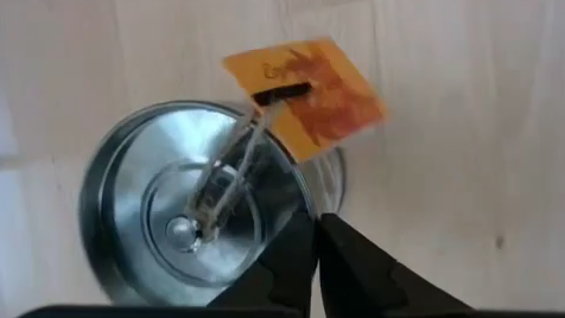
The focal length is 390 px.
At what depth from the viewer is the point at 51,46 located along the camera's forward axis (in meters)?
0.237

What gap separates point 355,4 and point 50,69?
0.626ft

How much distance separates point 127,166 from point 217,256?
1.87 inches

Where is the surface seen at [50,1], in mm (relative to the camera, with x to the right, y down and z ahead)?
(-143, -97, 233)

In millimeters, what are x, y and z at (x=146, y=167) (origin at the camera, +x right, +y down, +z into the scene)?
(-50, 3, 140)

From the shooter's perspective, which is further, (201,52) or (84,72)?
(84,72)

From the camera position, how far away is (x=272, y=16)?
191 millimetres

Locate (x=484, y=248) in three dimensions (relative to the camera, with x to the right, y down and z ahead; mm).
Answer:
(91, 40, 173)

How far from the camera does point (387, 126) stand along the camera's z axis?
180 millimetres

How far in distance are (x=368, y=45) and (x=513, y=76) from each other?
0.062 m

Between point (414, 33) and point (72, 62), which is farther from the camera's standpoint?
point (72, 62)

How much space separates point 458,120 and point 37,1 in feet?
0.831

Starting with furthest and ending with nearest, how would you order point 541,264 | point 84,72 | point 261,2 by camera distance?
point 84,72, point 261,2, point 541,264

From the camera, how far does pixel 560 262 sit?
0.540 ft

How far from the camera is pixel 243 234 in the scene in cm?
13.3

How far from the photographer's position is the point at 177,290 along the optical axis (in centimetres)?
14.0

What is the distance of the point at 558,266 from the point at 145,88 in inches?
8.74

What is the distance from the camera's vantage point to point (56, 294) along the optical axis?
260 millimetres

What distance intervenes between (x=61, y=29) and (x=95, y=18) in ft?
0.090

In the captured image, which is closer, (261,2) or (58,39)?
(261,2)

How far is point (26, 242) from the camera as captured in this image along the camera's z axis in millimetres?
263

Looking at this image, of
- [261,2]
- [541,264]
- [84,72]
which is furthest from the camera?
[84,72]

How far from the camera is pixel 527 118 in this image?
0.163 meters
